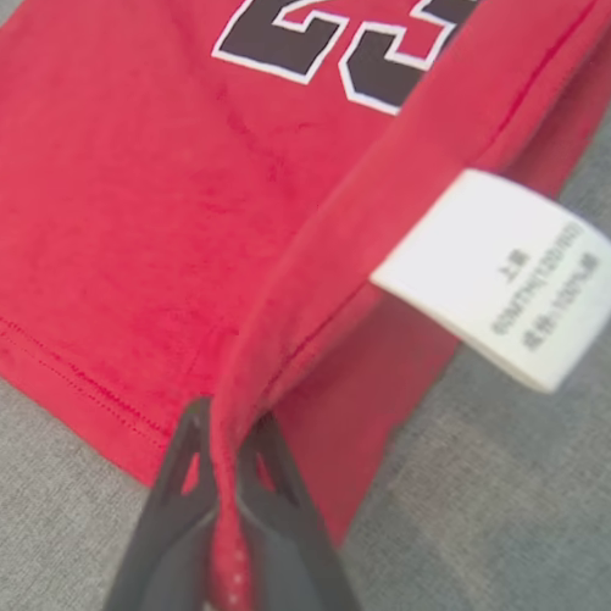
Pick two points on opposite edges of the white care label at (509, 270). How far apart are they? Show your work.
Real size ≈ 2.5 cm
Opposite edges: (462, 340), (556, 202)
Apparent size = sqrt((556 - 462)^2 + (340 - 202)^2) = 167 px
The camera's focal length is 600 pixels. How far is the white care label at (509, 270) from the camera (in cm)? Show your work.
Depth = focal length * real size / apparent size = 600 * 2.5 / 167 = 9.0 cm
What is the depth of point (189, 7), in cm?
22.5
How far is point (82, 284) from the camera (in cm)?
20.2
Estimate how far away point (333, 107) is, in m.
0.189
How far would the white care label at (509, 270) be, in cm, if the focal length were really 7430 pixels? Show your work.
Depth = focal length * real size / apparent size = 7430 * 2.5 / 167 = 111.2 cm
